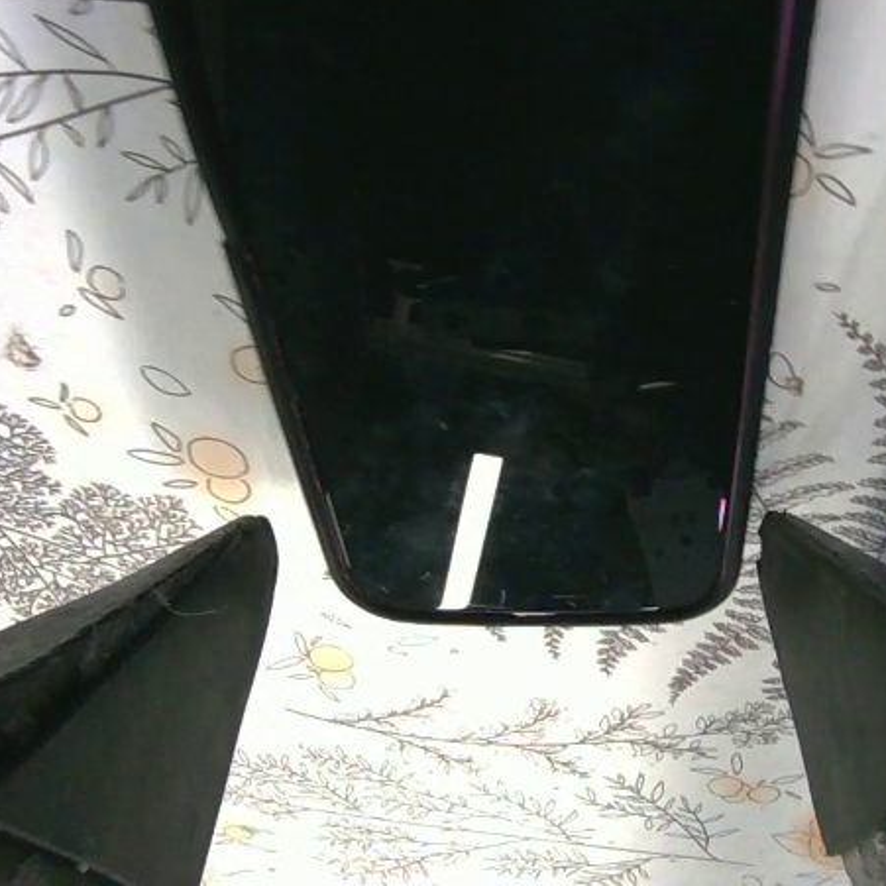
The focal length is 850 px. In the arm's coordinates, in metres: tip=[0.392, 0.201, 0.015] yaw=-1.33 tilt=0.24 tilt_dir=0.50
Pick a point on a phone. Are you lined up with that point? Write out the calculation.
Phone: pixel (490, 120)
Where the gripper would land: (514, 528)
Error right in the image ≈ -0.002 m
Error up in the image ≈ 0.071 m
Image right, in the arm's axes = (cos(yaw), sin(yaw)) = (cos(-1.33), sin(-1.33)) = (0.238, -0.971)
Image up, in the arm's axes = (-sin(yaw), cos(yaw)) = (0.971, 0.238)
Move = error right · image right + error up · image up = -0.002 · (0.238, -0.971) + 0.071 · (0.971, 0.238) = (0.068, 0.019) m
New position = tip + move = (0.392, 0.201) + (0.068, 0.019) = (0.460, 0.220) m
Length of the move = √(0.068² + 0.019²) = 0.071 m
Lined up (within 0.02 m)? 0.071 ≥ 0.02, so no
